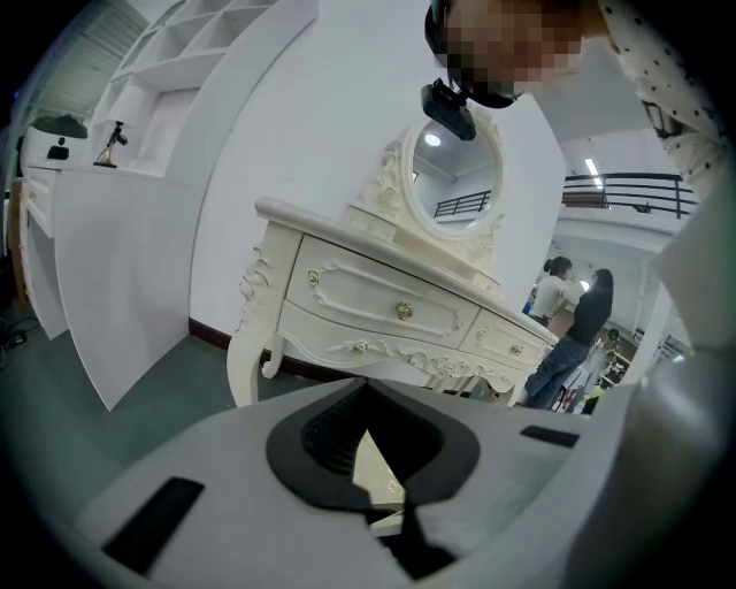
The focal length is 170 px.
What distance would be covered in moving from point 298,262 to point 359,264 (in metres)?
0.100

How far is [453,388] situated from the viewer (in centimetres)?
105.9

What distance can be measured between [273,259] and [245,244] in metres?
0.523

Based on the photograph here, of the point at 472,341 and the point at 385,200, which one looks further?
the point at 385,200

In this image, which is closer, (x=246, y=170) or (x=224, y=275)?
(x=246, y=170)

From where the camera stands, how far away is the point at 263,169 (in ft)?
1.766

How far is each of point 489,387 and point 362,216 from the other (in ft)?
2.976

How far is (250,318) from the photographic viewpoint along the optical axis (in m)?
0.285

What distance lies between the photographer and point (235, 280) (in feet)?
2.168

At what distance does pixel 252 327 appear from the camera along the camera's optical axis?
0.288 metres

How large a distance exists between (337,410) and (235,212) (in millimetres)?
814

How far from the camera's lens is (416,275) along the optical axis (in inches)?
11.24

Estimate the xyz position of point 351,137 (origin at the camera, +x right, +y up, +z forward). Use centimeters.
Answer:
(-5.5, 60.5, 53.8)

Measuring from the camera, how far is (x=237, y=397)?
32.4 centimetres

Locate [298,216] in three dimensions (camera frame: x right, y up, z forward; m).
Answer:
(-0.096, 0.110, 0.229)

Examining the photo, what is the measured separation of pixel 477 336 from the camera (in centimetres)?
38.2

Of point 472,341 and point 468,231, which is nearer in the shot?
point 472,341
